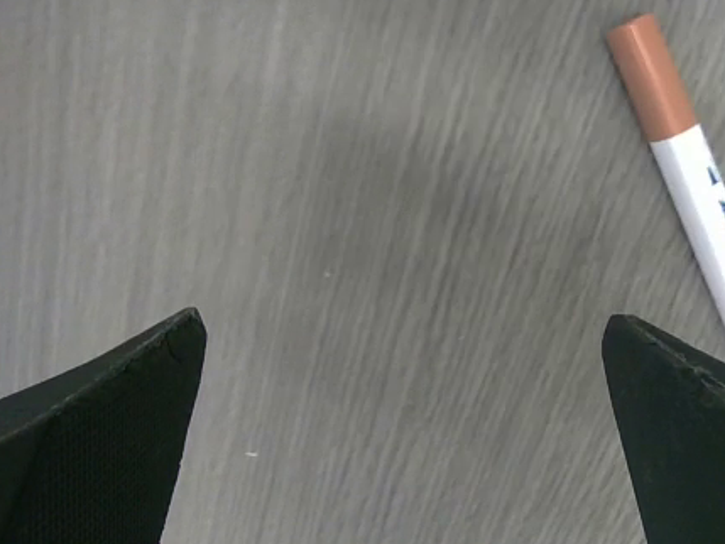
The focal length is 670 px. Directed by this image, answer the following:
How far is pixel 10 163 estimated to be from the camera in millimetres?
255

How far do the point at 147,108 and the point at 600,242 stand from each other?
0.498 ft

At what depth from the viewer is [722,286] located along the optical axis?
165 millimetres

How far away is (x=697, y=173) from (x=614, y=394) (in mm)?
61

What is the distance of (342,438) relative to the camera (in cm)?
23.3

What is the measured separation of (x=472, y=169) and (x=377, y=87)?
0.121ft

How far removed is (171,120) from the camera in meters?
0.223

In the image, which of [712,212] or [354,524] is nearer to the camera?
[712,212]

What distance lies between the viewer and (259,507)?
257 mm

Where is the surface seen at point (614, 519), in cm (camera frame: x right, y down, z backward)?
(7.9, 7.7, -20.3)

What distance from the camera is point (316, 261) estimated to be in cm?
21.7

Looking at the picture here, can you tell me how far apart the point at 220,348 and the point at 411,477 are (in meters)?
0.081

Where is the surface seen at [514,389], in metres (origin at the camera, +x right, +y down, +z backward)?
(0.047, 0.036, -0.203)

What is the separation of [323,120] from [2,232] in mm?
144

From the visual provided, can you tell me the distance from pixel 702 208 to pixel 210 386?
6.93 inches

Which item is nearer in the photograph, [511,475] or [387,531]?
[511,475]

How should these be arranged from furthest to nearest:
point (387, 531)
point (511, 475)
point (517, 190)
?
point (387, 531)
point (511, 475)
point (517, 190)

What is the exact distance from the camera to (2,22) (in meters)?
0.238

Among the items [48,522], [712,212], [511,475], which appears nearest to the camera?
[48,522]

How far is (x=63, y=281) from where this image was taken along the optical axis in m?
0.262

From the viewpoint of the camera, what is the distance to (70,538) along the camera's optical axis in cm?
9.6

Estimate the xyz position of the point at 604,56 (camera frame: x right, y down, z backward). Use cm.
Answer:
(6.3, -5.7, -16.7)
